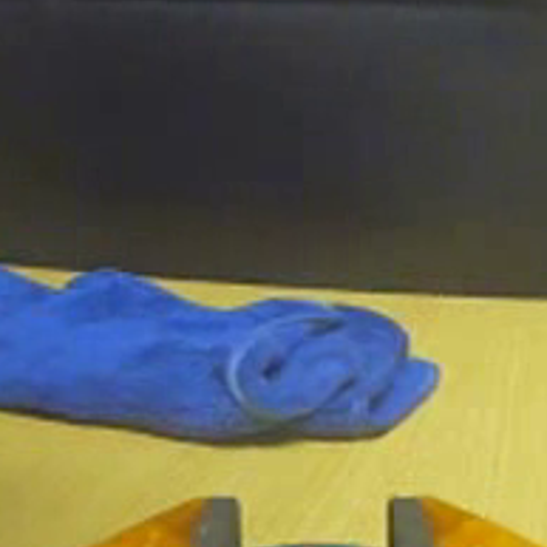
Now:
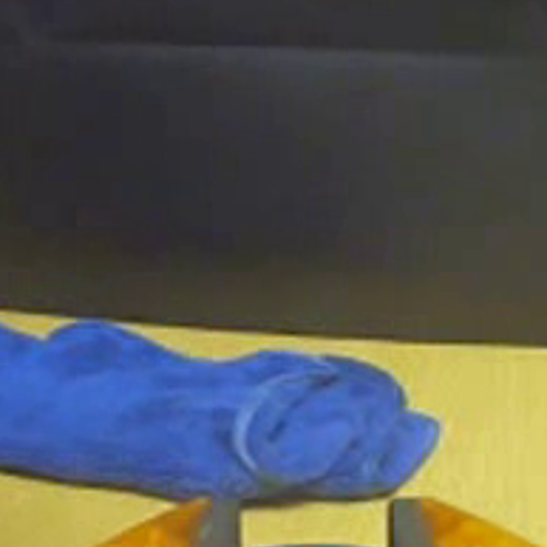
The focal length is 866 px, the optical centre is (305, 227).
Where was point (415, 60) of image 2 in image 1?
[414, 14]
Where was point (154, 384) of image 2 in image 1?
[162, 328]
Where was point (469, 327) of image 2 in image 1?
[474, 278]
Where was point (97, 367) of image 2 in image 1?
[109, 313]
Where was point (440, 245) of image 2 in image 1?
[445, 195]
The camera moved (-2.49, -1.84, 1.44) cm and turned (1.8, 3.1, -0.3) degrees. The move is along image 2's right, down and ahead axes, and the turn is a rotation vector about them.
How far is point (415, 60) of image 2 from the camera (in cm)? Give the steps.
Same point in image 1: (414, 14)
Lens distortion: too large to triangulate
Depth by eye ≈ 49.6 cm
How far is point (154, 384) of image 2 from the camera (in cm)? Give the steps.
Same point in image 1: (162, 328)
Lens distortion: too large to triangulate
Depth by eye ≈ 47.5 cm
